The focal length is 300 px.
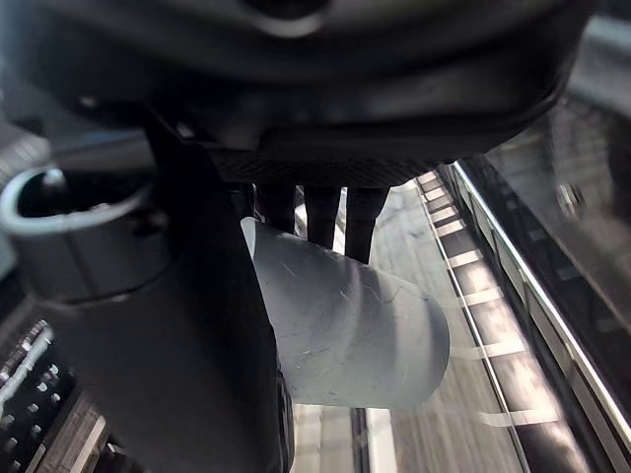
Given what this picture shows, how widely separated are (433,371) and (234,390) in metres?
0.09

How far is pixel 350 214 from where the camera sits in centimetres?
13.6

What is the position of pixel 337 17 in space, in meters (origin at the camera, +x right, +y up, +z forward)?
(0.003, 0.029, 0.038)

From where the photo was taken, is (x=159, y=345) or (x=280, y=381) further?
(x=280, y=381)

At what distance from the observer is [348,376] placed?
0.338 feet

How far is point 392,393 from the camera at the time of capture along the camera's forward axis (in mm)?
113

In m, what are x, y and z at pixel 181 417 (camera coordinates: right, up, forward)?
(-0.024, -0.031, 0.055)

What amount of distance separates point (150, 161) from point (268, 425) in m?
0.06

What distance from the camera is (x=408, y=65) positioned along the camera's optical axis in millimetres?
43

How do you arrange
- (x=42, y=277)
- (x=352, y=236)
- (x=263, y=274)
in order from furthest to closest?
(x=352, y=236)
(x=263, y=274)
(x=42, y=277)

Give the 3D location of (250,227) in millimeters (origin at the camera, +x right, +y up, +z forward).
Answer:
(-23, 7, 105)

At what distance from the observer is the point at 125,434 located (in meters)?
0.05

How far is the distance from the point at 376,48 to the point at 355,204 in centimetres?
9.1

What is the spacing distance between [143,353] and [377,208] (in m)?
0.11

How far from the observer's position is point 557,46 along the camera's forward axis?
43mm

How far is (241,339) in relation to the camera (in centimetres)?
5.8

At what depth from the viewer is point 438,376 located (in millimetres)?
120

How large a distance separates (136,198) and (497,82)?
5.7 centimetres

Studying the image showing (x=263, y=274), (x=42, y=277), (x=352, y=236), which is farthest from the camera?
(x=352, y=236)

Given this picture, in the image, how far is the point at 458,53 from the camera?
1.68 inches

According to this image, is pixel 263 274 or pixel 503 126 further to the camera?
pixel 263 274

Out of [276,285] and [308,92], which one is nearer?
[308,92]
